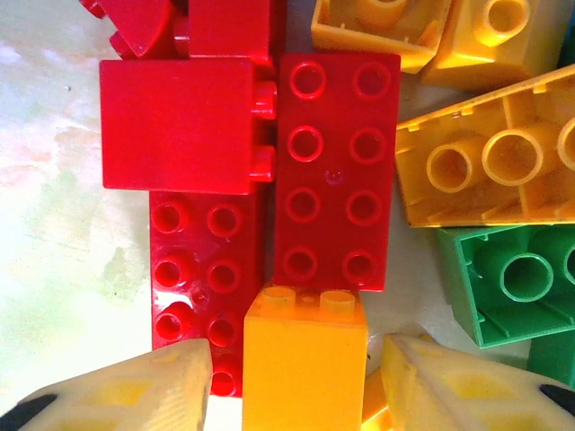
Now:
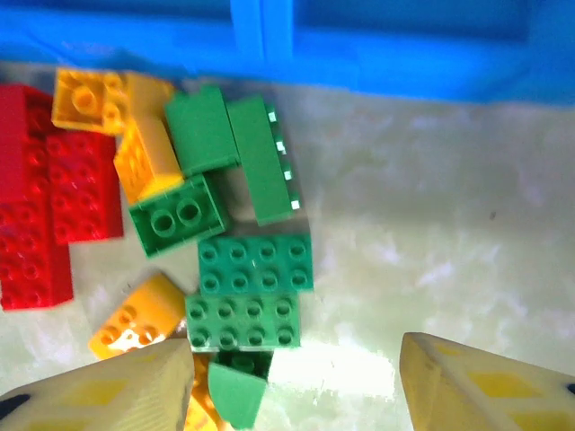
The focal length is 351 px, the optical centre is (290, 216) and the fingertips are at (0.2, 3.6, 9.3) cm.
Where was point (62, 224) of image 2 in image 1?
[302, 248]
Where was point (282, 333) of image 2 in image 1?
out of view
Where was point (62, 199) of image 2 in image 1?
[309, 200]
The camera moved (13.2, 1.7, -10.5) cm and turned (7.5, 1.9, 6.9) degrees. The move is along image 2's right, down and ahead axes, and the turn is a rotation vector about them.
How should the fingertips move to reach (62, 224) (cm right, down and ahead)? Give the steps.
In image 1: (302, 248)
Lens distortion: small
With the camera's turn undone = (302, 248) rotated by (-7.5, -1.9, -6.9) degrees = (297, 294)
Parallax in x = 297 - 62 = 235 px
Pixels from centre = 297 - 290 = 7 px
Depth = (focal length * move right - pixels from centre * move ahead) / parallax = (351 * 13.2 - 7 * (-10.5)) / 235 = (4633.2 - (-73.5)) / 235 = 4706.7 / 235 = 20.0 cm
Right of the camera = (x - centre x) * depth / focal length = (62 - 290) * 20.0 / 351 = -13.0 cm
Down from the camera = (y - centre y) * depth / focal length = (224 - 216) * 20.0 / 351 = 0.5 cm
Offset = (right, down, depth) - fingertips = (-13.0, 0.5, 20.0) - (0.2, 3.6, 9.3) = (-13.2, -3.1, 10.7) cm
Between the fingers? no
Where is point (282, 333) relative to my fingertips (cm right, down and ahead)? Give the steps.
In image 1: out of view, so can't triangulate
Estimated depth ~ 18.9 cm
Right of the camera = (x - centre x) * depth / focal length = (282 - 290) * 18.9 / 351 = -0.4 cm
Down from the camera = (y - centre y) * depth / focal length = (333 - 216) * 18.9 / 351 = 6.3 cm
Offset = (right, down, depth) - fingertips = (-0.4, 6.3, 18.9) - (0.2, 3.6, 9.3) = (-0.6, 2.7, 9.6) cm
Between the fingers? no
